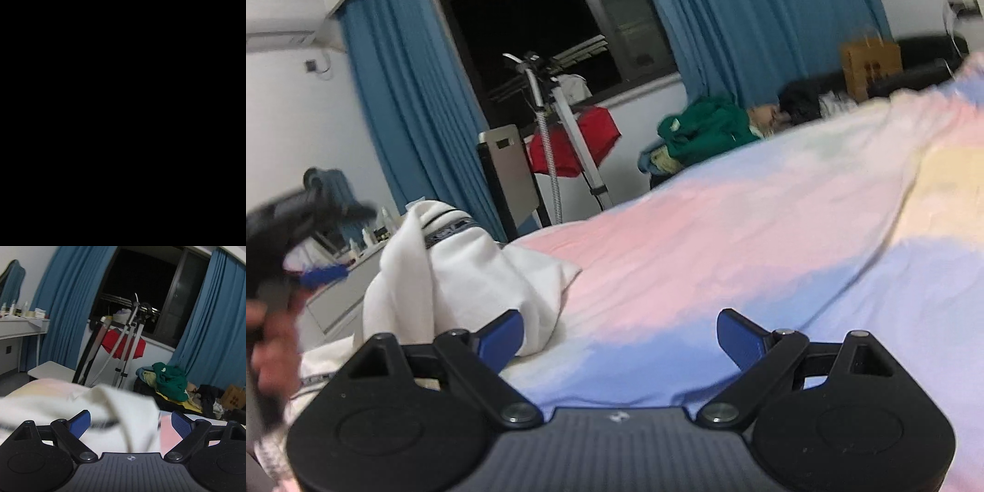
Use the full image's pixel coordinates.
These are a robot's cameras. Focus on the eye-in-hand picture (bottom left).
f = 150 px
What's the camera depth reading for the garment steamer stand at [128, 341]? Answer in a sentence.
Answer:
The depth is 1.30 m.
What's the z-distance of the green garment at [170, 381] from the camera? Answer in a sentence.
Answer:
I'd estimate 1.36 m.
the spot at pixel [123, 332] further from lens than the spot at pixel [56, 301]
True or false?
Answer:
False.
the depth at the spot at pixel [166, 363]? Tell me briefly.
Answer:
Close to 1.76 m.
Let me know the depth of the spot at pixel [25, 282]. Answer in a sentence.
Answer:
It's about 1.25 m away.
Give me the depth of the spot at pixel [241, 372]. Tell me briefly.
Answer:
1.63 m, roughly.
